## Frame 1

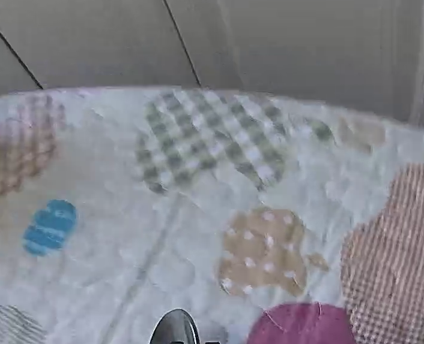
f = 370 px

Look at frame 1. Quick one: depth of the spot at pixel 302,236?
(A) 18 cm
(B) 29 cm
(A) 18 cm
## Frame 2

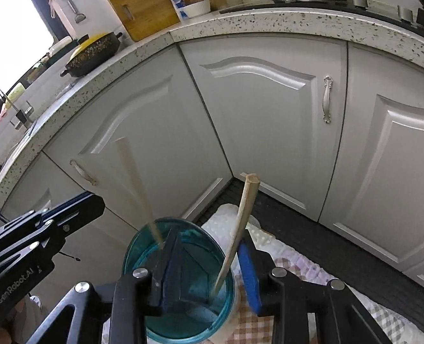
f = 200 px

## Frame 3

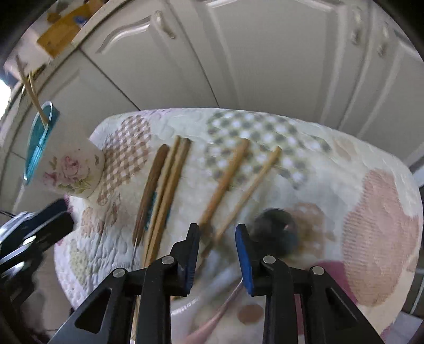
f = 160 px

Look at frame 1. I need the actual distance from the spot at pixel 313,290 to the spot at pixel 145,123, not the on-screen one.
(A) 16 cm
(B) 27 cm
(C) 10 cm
(A) 16 cm
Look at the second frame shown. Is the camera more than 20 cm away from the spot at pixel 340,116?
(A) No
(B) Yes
(B) Yes
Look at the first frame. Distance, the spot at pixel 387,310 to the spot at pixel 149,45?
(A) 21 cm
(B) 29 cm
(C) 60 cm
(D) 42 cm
(C) 60 cm
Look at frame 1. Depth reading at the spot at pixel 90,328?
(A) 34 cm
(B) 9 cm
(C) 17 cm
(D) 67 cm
(C) 17 cm
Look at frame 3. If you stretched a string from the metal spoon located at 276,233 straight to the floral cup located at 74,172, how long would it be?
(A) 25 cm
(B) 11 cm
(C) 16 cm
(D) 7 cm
(A) 25 cm
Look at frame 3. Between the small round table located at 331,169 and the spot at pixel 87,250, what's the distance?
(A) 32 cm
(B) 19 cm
(A) 32 cm
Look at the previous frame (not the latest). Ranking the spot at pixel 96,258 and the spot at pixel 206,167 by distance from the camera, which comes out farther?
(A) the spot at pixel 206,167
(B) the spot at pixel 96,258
(A) the spot at pixel 206,167
